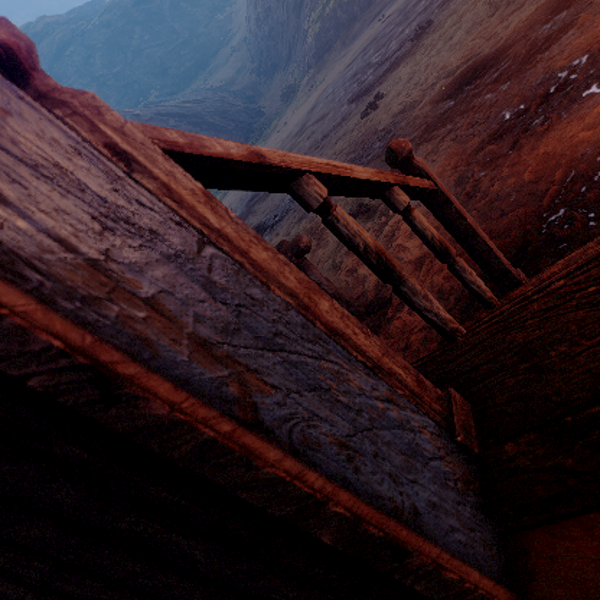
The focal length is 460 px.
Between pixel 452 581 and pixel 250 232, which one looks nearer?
pixel 452 581

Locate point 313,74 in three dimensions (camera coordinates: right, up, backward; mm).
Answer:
(848, 11136, -23903)

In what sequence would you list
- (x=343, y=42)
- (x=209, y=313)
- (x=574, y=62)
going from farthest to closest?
1. (x=343, y=42)
2. (x=574, y=62)
3. (x=209, y=313)

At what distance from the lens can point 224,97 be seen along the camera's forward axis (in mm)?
33663

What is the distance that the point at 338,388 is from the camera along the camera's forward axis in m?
0.69

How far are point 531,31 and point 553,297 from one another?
18.0 feet

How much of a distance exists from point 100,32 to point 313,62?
4579 centimetres

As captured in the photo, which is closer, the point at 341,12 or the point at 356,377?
the point at 356,377

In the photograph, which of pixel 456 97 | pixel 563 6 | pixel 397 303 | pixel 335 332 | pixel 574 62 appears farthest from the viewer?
pixel 456 97

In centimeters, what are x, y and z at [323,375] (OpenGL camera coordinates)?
(4, -12, -68)

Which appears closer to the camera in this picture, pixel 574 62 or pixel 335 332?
pixel 335 332

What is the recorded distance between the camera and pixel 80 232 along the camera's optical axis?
0.53 meters

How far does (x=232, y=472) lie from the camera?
49cm

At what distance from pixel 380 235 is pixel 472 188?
1.12m

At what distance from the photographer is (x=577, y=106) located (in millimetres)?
3375

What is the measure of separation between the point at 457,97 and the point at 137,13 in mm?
64025

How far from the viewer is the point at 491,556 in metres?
0.72

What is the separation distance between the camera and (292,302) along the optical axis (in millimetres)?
730

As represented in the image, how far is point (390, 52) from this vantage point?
38.4 feet

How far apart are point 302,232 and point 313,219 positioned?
0.90ft

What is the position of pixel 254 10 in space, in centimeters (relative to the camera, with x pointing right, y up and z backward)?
(-306, 2110, -3613)

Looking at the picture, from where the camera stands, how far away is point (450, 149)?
4704 mm

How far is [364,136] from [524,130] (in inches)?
182
